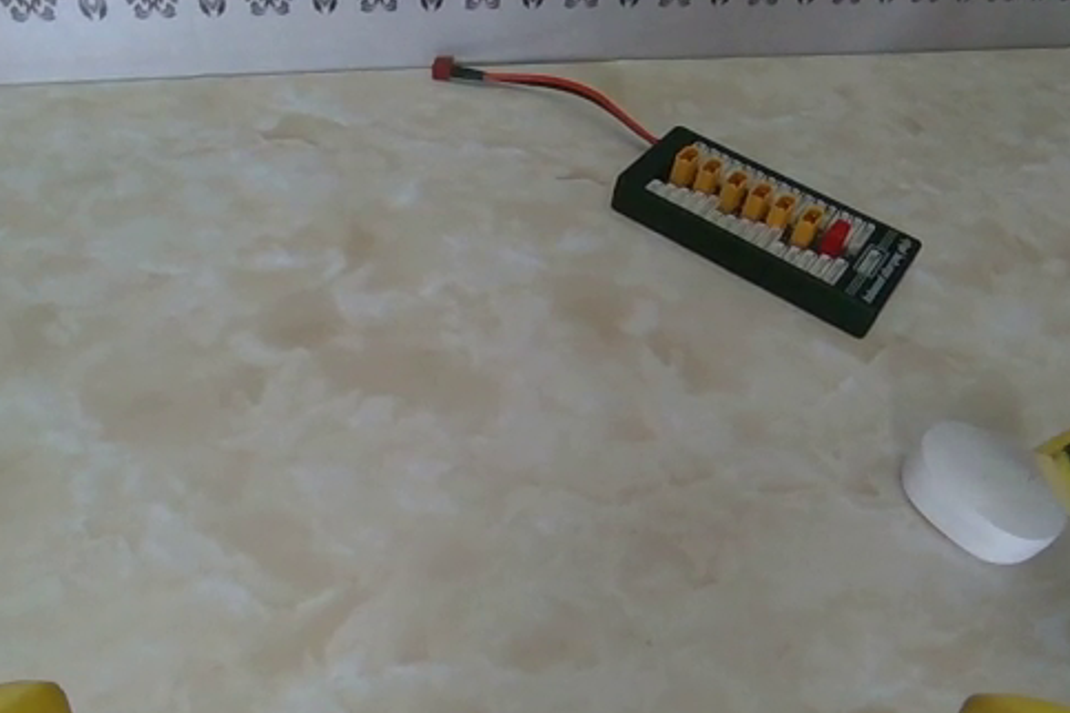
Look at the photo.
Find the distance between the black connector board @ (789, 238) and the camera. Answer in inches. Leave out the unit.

17.0

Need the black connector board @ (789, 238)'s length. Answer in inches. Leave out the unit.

5.6

